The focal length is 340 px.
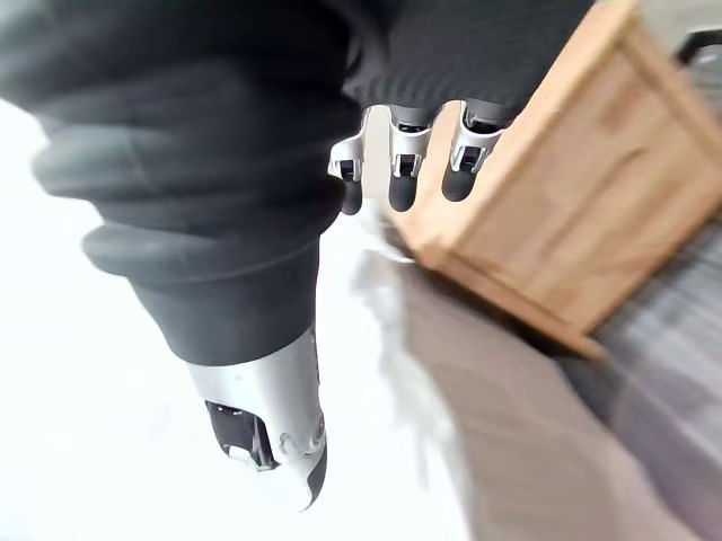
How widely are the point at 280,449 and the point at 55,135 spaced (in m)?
0.081

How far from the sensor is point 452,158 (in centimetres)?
17.7

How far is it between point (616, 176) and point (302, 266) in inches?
21.83

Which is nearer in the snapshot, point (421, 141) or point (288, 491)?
point (288, 491)

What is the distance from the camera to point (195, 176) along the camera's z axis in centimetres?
5.0

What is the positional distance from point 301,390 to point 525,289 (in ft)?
1.810

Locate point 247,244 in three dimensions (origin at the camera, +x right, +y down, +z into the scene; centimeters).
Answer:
(-1.8, -0.7, 6.0)

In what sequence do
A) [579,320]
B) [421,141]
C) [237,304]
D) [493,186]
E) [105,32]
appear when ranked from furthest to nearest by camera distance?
[579,320]
[493,186]
[421,141]
[237,304]
[105,32]

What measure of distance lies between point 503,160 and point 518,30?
394 mm

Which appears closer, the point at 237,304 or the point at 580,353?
the point at 237,304

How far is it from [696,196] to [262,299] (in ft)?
2.389

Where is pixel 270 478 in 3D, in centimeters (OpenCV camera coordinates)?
(-2.2, 5.3, 9.3)

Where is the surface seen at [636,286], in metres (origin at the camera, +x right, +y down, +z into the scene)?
(0.528, 0.004, 0.628)

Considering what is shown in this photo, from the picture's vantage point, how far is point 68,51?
0.040 m

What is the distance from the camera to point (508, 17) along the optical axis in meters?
0.070

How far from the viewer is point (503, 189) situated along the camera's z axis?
433 millimetres

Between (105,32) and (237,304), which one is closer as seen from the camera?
(105,32)

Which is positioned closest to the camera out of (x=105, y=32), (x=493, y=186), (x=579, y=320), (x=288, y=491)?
(x=105, y=32)

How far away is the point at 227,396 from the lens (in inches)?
3.19

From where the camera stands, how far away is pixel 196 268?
0.198 feet

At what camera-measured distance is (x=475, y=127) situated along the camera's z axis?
15.3cm

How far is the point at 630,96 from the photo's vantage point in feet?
1.272

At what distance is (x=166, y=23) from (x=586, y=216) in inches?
23.06
